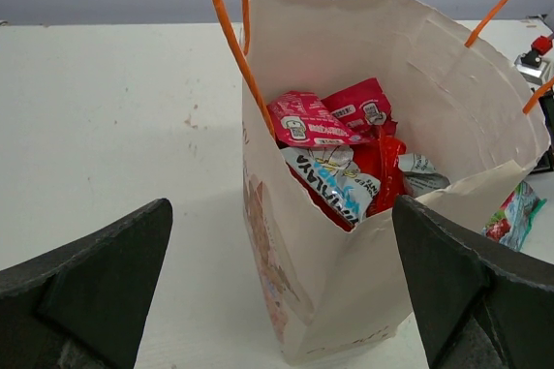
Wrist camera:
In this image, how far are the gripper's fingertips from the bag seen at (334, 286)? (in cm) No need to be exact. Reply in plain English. Approximately 9 centimeters.
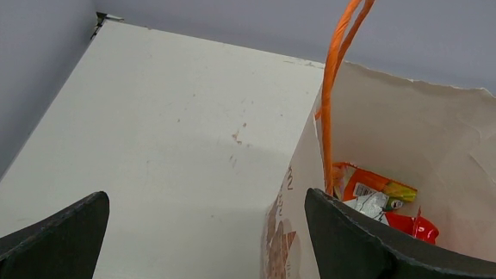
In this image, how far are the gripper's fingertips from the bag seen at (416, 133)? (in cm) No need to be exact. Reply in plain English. Approximately 24 centimeters.
